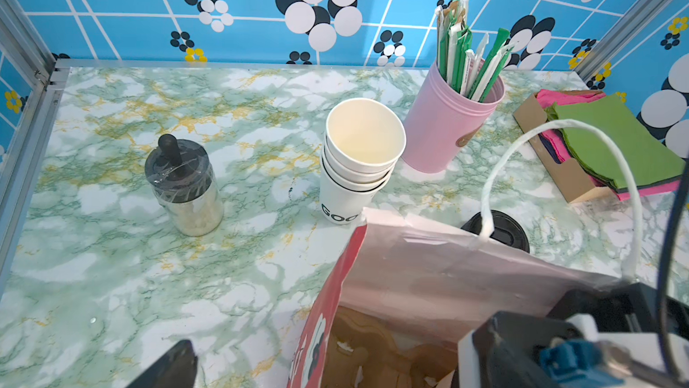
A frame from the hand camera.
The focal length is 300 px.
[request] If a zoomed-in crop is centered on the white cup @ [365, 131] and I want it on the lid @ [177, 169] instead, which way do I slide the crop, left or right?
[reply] left
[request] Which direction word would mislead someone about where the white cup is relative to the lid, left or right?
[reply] left
